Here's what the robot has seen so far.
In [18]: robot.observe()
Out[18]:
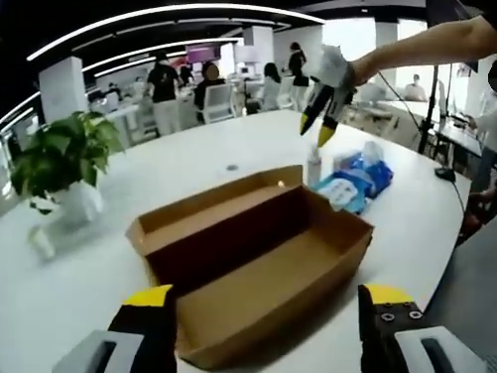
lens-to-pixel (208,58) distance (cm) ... 297
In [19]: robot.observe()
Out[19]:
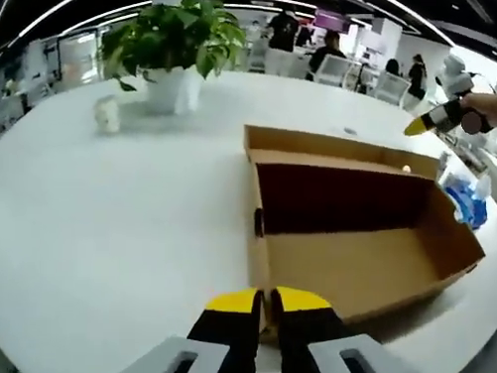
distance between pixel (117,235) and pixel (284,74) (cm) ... 287
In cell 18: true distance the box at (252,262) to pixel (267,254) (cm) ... 3
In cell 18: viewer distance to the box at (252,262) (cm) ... 34
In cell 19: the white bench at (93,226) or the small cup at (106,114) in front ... white bench
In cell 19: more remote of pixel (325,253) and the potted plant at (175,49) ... potted plant at (175,49)
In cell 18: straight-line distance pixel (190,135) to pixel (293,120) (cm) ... 54
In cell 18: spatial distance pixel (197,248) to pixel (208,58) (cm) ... 353
